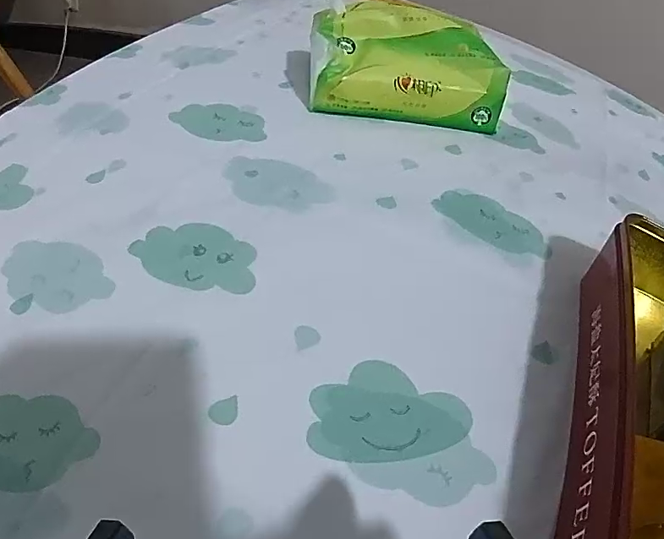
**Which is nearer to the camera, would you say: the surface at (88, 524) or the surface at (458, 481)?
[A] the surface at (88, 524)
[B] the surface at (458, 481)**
A

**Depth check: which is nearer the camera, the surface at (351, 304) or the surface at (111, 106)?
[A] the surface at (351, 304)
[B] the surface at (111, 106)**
A

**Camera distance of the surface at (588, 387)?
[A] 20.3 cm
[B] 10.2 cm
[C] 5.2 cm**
A

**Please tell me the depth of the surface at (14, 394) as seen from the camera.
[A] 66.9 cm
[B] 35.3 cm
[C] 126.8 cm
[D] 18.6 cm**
D

